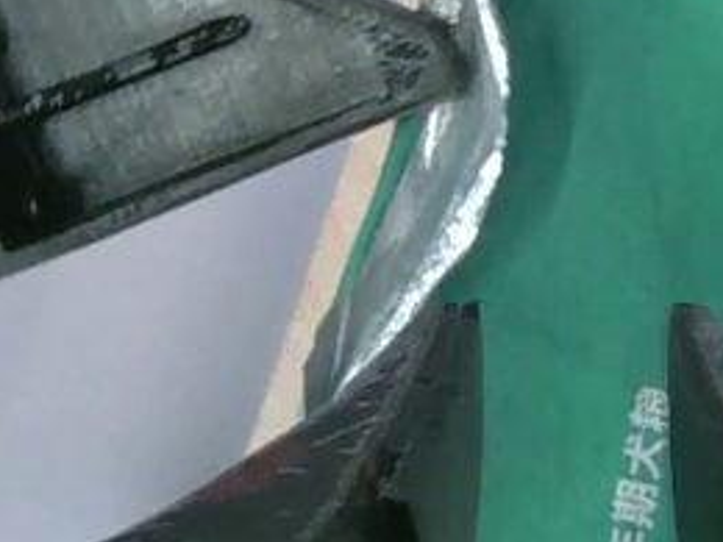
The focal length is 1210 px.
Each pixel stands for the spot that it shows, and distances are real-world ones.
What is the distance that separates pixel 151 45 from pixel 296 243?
682mm

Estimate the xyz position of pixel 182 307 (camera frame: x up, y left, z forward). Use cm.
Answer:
(-2.2, 11.6, 85.5)

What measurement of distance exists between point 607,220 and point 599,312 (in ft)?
0.052

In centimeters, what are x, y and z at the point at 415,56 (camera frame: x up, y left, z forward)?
(3.5, -0.9, 19.7)

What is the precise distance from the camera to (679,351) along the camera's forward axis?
0.400 feet

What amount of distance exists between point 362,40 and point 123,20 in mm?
39

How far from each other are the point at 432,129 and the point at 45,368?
0.652 metres

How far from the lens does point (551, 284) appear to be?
19.9cm

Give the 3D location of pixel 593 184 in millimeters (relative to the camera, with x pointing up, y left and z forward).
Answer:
(14, -39, 197)

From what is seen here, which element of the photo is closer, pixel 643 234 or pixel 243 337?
pixel 643 234

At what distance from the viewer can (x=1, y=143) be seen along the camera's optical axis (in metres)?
0.210

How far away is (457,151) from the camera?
196 mm

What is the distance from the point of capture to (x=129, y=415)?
2.827 ft

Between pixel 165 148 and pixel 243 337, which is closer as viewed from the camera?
pixel 165 148

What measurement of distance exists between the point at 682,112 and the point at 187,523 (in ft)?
0.449

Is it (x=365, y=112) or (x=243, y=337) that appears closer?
(x=365, y=112)

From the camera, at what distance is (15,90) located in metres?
0.212

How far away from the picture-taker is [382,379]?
11.6cm

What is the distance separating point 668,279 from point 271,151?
0.071 metres

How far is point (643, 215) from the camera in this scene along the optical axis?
0.202m

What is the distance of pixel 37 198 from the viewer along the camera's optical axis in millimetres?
214
